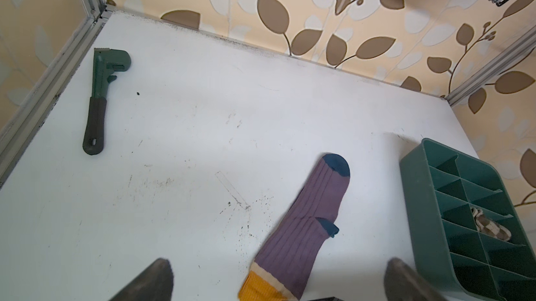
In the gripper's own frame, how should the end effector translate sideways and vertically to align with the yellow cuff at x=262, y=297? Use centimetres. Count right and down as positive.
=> -2.3, 24.6
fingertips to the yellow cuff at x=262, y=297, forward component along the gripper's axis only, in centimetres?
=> 13.6
